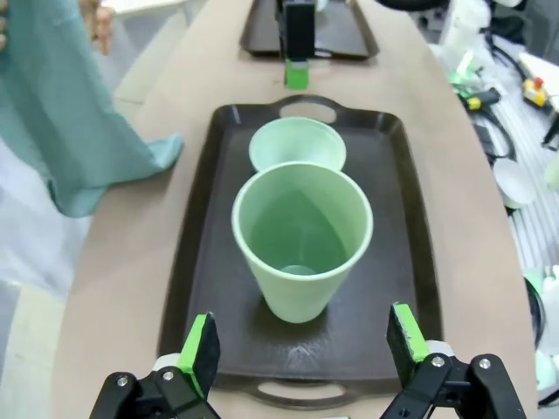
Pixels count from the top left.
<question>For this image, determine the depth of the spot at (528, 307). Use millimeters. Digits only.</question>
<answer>312</answer>
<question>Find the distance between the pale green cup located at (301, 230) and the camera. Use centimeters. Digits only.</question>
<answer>28.6</answer>
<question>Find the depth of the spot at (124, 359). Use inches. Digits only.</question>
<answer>11.6</answer>
